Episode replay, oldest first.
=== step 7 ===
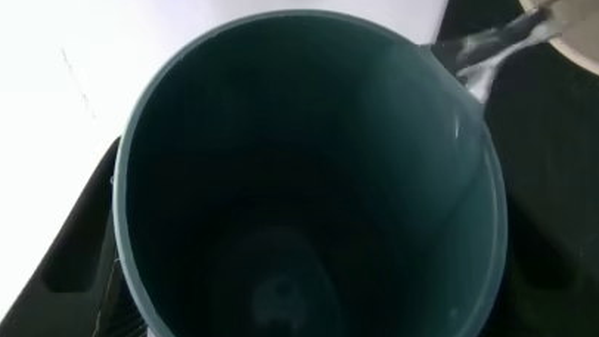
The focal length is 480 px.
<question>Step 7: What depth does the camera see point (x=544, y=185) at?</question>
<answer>Point (x=544, y=185) sits about 30.7 centimetres away.</answer>
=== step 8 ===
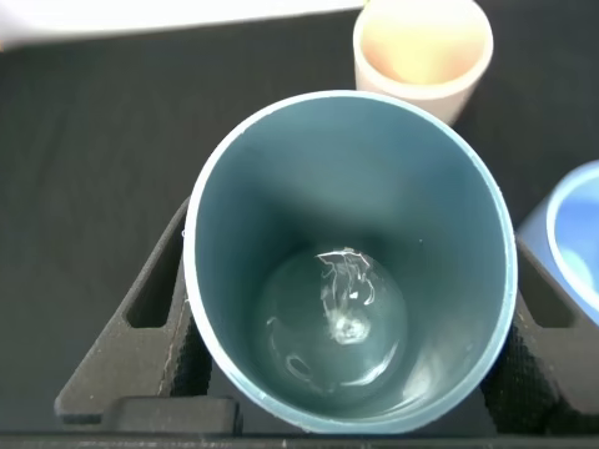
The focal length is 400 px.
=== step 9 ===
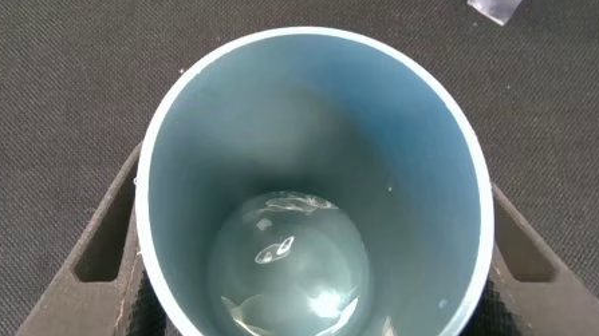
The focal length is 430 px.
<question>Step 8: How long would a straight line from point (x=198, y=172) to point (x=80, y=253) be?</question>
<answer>Close to 11.8 centimetres.</answer>
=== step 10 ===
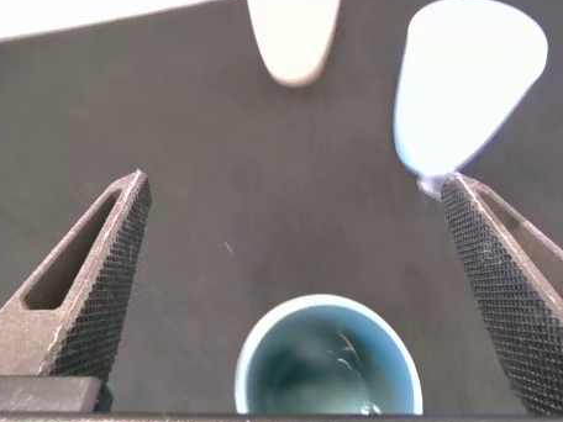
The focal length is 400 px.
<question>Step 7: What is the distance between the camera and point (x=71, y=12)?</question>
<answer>Around 24.6 centimetres.</answer>
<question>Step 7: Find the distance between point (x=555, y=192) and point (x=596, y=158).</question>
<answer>3.8 centimetres</answer>
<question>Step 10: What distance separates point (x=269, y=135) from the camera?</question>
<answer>Point (x=269, y=135) sits about 35.0 centimetres away.</answer>
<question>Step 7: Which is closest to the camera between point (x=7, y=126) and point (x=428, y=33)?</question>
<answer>Should be point (x=7, y=126).</answer>
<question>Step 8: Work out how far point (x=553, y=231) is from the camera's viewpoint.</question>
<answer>Point (x=553, y=231) sits about 19.2 centimetres away.</answer>
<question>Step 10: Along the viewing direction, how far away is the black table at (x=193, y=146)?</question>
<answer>Approximately 34.9 centimetres.</answer>
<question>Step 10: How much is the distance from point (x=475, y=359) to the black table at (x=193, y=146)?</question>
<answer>About 26.5 centimetres, straight-line.</answer>
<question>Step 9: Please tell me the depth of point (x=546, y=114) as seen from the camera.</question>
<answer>22.0 centimetres.</answer>
